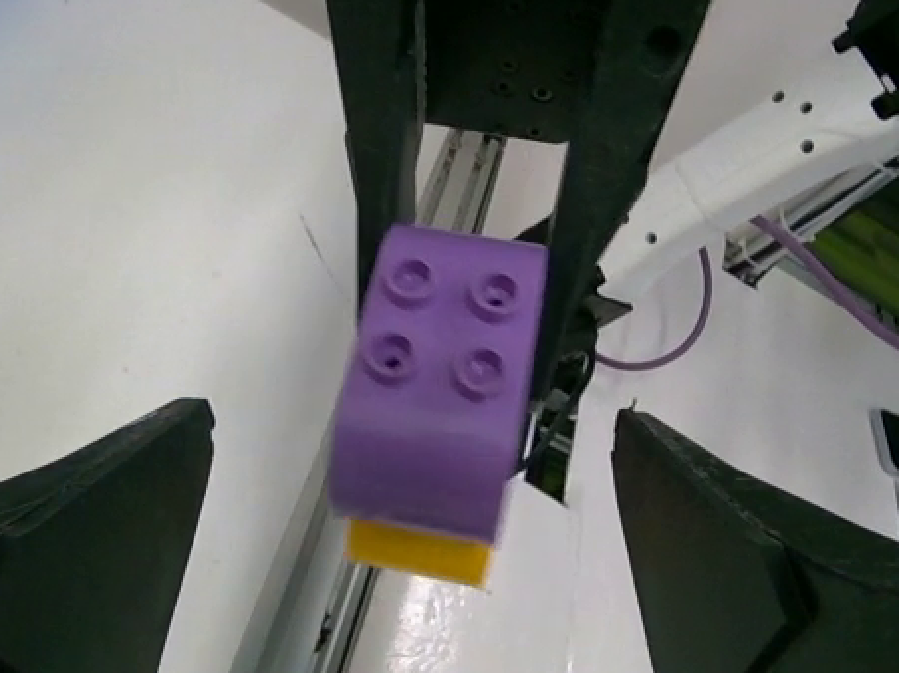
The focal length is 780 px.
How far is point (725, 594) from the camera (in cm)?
9.2
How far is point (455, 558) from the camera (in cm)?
16.5
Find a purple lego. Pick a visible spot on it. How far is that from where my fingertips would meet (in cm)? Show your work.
Where the fingertips would meet: pixel (406, 424), depth ≈ 14.9 cm
Purple lego: pixel (431, 409), depth ≈ 13.4 cm
Forward = object depth - fingertip depth = 13.4 - 14.9 = -1.5 cm
Right of the fingertips ≈ 0.5 cm
Down from the fingertips ≈ -0.4 cm
Straight-line distance = √(forward² + right² + down²) = √((-1.5)² + 0.5² + (-0.4)²) = 1.6 cm
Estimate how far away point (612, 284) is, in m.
0.508
